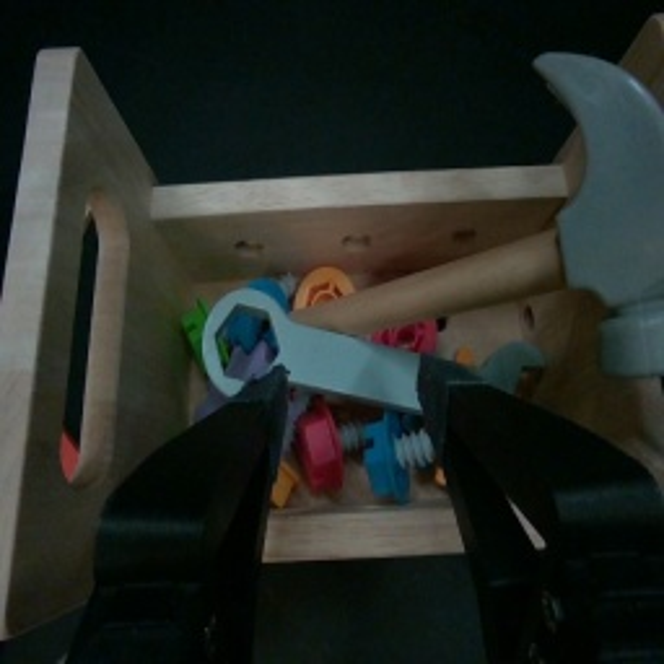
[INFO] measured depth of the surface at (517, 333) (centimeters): 23.7
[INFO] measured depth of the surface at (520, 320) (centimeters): 23.9
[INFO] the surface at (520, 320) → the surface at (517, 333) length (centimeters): 0.6
